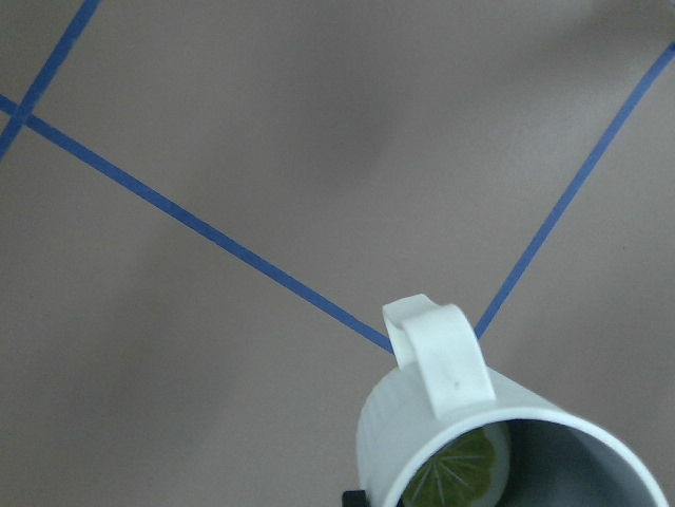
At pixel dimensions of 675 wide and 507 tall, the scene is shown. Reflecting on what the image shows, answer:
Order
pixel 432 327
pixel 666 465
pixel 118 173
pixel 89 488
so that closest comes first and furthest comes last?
pixel 432 327 → pixel 118 173 → pixel 89 488 → pixel 666 465

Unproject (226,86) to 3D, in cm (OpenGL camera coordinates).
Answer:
(-8.5, 12.9, -37.4)

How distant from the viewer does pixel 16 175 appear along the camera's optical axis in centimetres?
36.5

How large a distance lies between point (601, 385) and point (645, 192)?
0.581 feet

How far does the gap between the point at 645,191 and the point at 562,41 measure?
0.15 m

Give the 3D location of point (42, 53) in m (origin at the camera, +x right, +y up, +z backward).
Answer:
(-0.215, 0.148, -0.356)

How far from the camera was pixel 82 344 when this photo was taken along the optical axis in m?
0.39

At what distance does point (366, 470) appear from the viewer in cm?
16.9

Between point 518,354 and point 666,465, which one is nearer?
point 518,354

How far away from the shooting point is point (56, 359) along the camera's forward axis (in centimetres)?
38.7

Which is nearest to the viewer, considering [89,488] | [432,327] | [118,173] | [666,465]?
[432,327]

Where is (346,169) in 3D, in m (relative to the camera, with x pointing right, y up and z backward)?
(0.007, 0.069, -0.394)

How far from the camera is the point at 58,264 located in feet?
1.24

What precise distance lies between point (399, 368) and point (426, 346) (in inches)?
1.38

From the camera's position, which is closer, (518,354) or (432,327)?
(432,327)

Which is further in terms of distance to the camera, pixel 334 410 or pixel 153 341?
pixel 334 410

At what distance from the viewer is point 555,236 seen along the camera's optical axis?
42.3 centimetres

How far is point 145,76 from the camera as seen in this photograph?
0.37 metres

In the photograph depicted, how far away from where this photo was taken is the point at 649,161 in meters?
0.42

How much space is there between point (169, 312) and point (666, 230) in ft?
1.43

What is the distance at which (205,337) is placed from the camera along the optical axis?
39.9 cm

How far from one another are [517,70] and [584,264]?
0.18 metres

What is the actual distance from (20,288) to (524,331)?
415 millimetres
